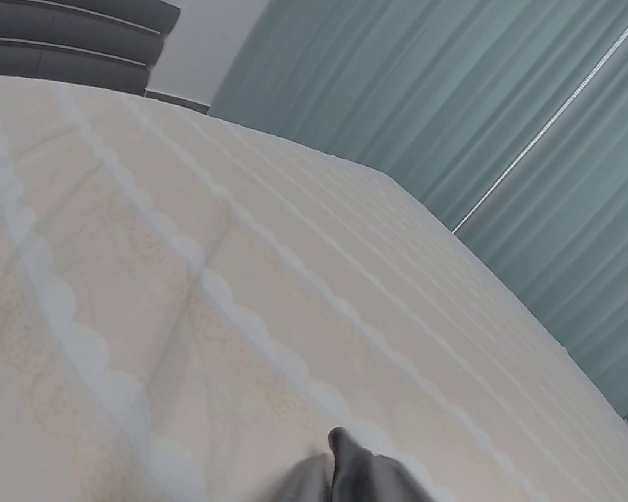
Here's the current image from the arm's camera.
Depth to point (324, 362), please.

about 0.158 m

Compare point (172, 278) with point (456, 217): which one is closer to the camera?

point (172, 278)

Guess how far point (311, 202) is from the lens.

about 0.367 m

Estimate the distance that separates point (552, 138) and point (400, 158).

about 0.671 m

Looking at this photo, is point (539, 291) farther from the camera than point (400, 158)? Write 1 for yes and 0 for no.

0

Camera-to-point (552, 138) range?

about 1.020 m

